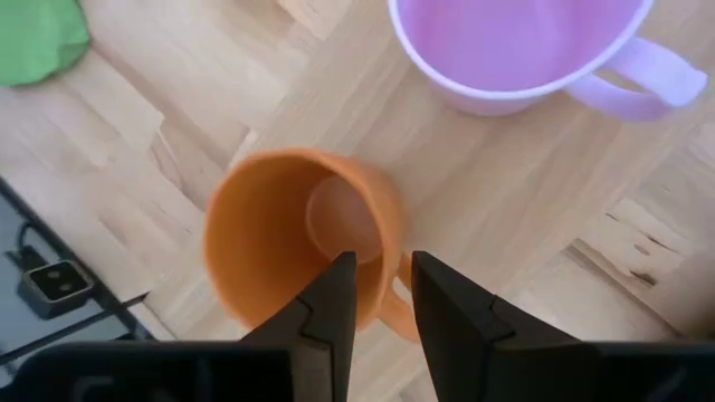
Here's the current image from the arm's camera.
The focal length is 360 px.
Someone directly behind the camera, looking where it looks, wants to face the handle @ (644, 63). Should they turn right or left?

right

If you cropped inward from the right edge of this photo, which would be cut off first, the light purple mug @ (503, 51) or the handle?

the handle

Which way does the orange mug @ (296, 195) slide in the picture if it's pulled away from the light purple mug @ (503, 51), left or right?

left

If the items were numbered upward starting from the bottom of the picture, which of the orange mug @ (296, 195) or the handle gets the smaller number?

the orange mug

